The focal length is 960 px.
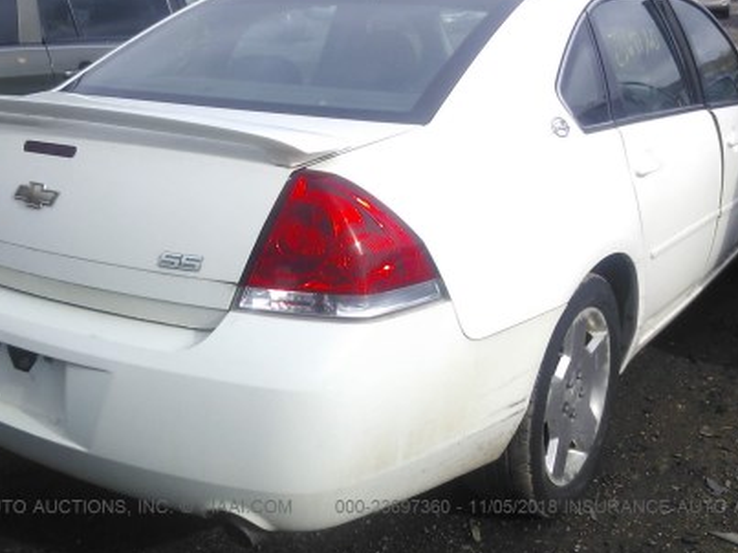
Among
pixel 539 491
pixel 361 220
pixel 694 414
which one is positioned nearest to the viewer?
pixel 361 220

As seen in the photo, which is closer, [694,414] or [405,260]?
[405,260]

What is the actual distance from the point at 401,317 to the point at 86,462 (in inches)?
32.7

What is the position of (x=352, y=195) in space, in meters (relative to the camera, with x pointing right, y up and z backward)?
(-0.04, 0.18, -2.13)

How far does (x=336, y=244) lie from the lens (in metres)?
2.10

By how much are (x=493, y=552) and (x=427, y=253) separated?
1.05m

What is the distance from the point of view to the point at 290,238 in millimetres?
2104

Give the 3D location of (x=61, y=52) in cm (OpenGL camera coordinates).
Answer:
(-159, 116, -492)

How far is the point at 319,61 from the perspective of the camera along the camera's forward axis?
294 cm

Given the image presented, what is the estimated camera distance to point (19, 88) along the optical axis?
4725 mm

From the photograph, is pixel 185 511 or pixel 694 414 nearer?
pixel 185 511

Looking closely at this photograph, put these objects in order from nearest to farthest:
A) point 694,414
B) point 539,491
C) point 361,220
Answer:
point 361,220 → point 539,491 → point 694,414

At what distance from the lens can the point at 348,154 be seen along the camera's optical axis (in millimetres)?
2221

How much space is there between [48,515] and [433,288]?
1514 mm

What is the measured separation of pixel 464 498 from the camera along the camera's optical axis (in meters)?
3.00

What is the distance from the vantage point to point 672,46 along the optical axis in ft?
12.6

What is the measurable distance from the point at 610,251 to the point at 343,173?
1080 mm

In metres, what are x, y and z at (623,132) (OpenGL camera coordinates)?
(0.81, 0.46, -3.13)

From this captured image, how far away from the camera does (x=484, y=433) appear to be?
7.97ft

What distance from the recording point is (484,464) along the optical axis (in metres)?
2.57

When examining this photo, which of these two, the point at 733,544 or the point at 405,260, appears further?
the point at 733,544

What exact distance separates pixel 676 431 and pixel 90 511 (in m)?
2.07

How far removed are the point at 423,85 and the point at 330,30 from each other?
23.3 inches
